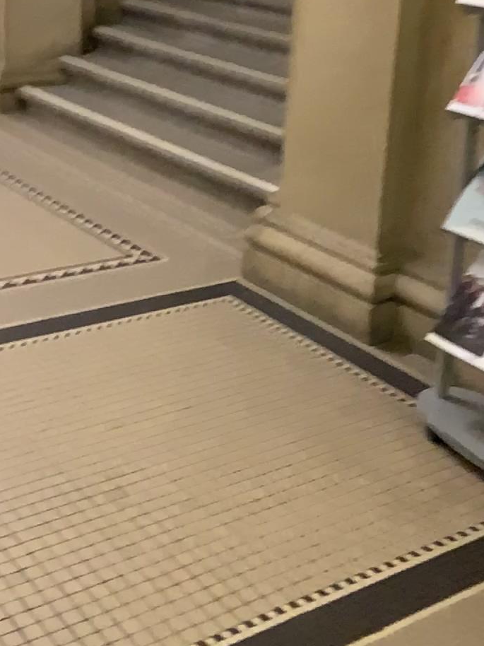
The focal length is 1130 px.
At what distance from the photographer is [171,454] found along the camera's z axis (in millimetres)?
3042

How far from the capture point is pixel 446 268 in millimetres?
3433

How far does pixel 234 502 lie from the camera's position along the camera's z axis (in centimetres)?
284

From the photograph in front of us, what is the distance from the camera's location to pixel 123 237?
4.59 meters

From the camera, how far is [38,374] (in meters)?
3.43

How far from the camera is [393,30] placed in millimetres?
3537

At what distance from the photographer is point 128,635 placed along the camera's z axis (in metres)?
2.36

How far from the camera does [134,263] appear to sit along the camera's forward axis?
433 cm

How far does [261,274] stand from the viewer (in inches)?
166
